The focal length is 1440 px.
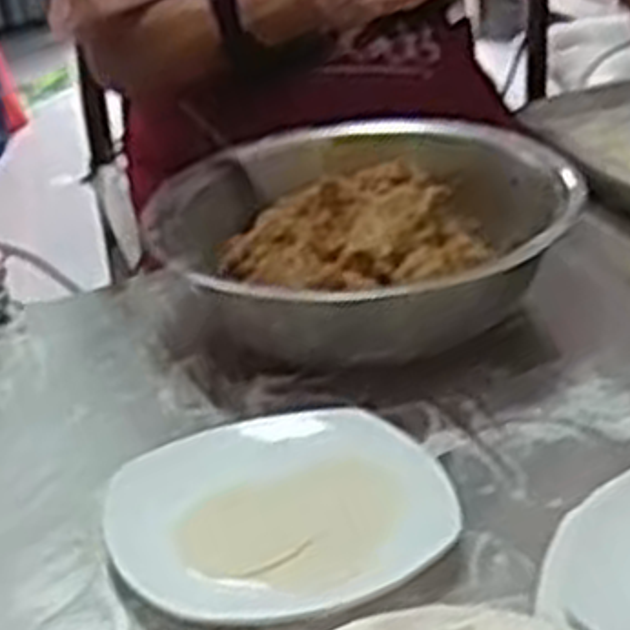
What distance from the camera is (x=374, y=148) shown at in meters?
1.029

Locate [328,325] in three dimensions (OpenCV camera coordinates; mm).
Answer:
(8, 7, 882)

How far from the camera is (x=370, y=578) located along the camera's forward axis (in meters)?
0.713

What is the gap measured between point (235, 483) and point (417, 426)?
5.72 inches

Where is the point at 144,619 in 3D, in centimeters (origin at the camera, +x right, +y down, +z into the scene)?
(-8.6, 15.4, 71.3)

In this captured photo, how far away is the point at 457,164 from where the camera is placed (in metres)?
1.033

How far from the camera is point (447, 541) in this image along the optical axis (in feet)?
2.415

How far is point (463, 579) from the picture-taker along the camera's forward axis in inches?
28.41

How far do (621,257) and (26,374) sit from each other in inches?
17.89

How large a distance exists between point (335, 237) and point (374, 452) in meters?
0.204

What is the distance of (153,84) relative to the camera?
1.268 metres

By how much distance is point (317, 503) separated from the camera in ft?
2.487

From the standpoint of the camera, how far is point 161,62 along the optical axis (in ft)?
4.113

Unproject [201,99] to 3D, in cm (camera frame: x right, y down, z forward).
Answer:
(-9.7, -18.3, 125.5)

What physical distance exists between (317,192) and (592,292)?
22.7cm

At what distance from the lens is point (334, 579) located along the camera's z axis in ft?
2.330
